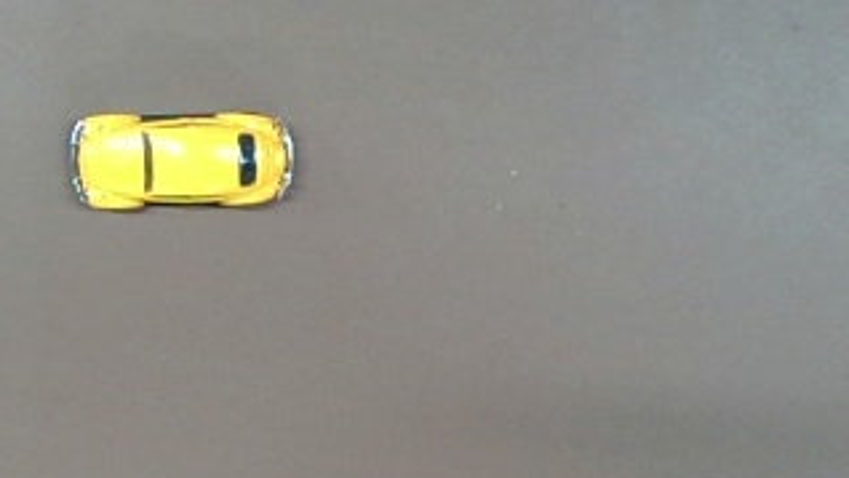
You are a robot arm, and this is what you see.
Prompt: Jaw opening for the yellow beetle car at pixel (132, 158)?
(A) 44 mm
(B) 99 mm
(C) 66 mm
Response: (A) 44 mm

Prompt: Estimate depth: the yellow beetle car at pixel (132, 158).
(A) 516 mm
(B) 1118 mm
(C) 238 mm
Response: (A) 516 mm

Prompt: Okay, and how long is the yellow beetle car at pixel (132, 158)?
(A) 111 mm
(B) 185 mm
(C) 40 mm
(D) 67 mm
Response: (A) 111 mm

